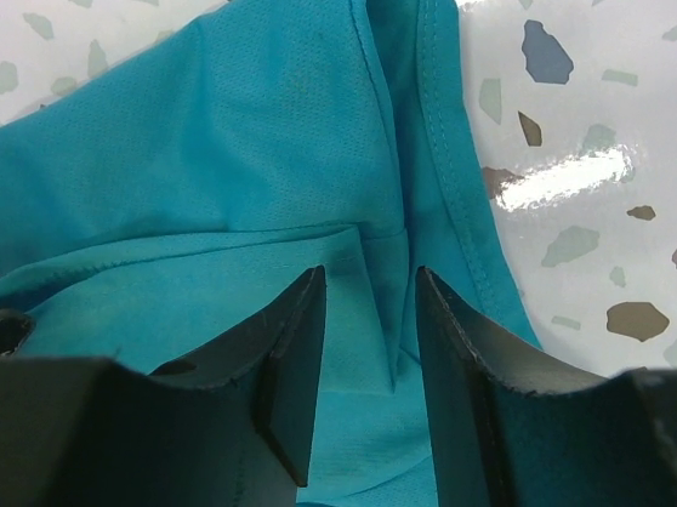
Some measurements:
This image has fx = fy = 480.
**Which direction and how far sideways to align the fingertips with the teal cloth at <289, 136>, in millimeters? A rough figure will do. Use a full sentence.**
The arm's lateral step to align the jaws with the teal cloth at <289, 136> is 24 millimeters left.

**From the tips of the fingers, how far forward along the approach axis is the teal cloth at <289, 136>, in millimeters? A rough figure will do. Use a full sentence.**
Looking down the gripper's axis, the fingertips are behind the teal cloth at <289, 136> by 31 millimeters.

